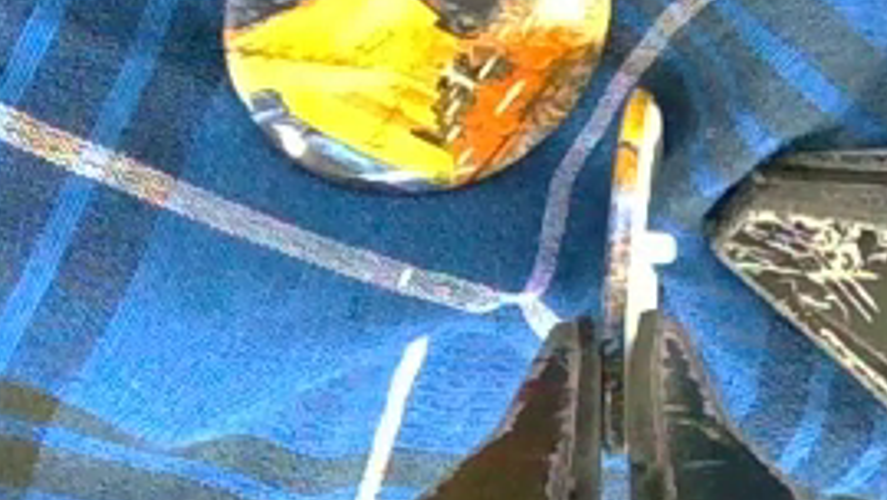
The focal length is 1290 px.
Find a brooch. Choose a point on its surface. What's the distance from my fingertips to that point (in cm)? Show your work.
Where the fingertips would meet: pixel (615, 358), depth ≈ 14.9 cm
Brooch: pixel (418, 8), depth ≈ 14.0 cm
Forward = object depth - fingertip depth = 14.0 - 14.9 = -0.9 cm
Right of the fingertips ≈ -2.1 cm
Down from the fingertips ≈ -3.9 cm
Distance = sqrt(forward^2 + right^2 + down^2) = sqrt((-0.9)^2 + (-2.1)^2 + (-3.9)^2) = 4.5 cm
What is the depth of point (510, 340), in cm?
16.5
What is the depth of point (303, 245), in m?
0.147
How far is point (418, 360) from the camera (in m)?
0.163
